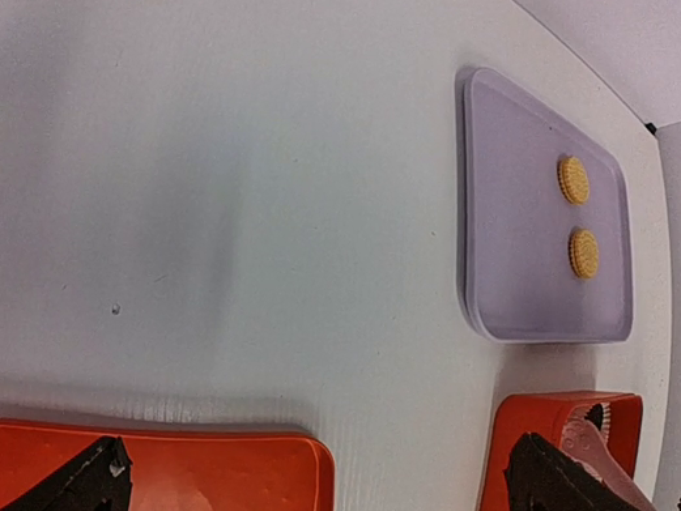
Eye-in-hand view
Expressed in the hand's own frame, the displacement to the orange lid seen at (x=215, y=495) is 0.052 m left, 0.112 m down and 0.059 m forward.
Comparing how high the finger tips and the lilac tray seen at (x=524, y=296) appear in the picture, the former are lower.
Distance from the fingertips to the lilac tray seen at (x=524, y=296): 0.291 m.
